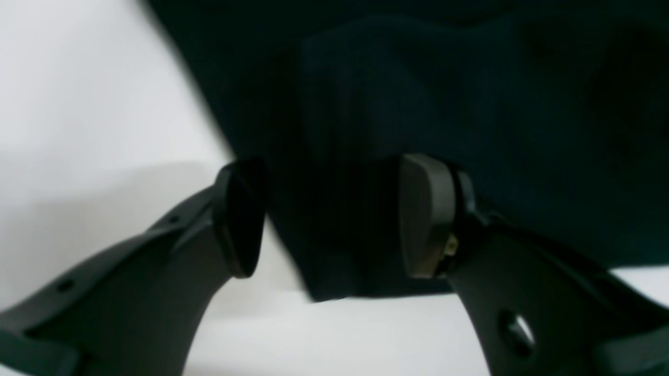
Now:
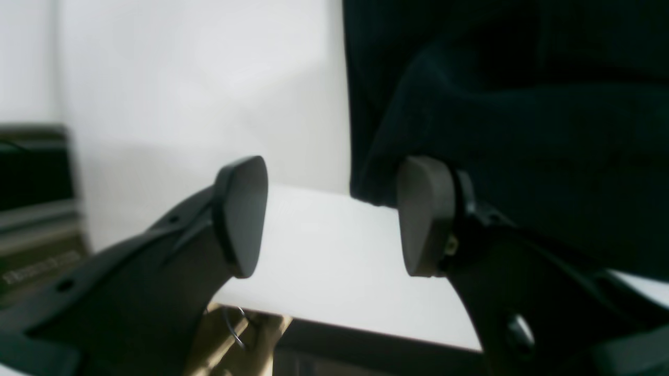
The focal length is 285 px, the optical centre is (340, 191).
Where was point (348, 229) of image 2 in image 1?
[239, 303]
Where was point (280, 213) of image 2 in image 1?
hidden
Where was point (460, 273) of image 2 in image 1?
on the gripper
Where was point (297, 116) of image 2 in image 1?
[147, 182]
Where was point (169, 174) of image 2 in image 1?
[22, 270]
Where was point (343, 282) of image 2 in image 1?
[249, 362]
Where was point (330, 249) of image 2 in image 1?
[226, 328]
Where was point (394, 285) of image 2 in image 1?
[304, 357]
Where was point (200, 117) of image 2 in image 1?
[37, 199]
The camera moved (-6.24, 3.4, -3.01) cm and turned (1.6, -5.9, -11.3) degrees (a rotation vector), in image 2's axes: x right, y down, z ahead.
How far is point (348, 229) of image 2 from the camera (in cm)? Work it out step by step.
In image 1: (239, 303)
Lens distortion: small
Corrected for the turn = (239, 303) rotated by (-1.6, 5.9, 11.3) degrees = (250, 290)
Parallax in x = 250 - 348 = -98 px
Pixels from centre = 250 - 340 = -90 px
Depth = (focal length * move right - pixels from centre * move ahead) / parallax = (285 * (-6.24) - (-90) * (-3.01)) / (-98) = (-1778.4 - 270.9) / (-98) = -2049.3 / (-98) = 20.9 cm
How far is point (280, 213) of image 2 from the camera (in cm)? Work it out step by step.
In image 1: hidden, so can't triangulate
Depth by eye ≈ 22.2 cm
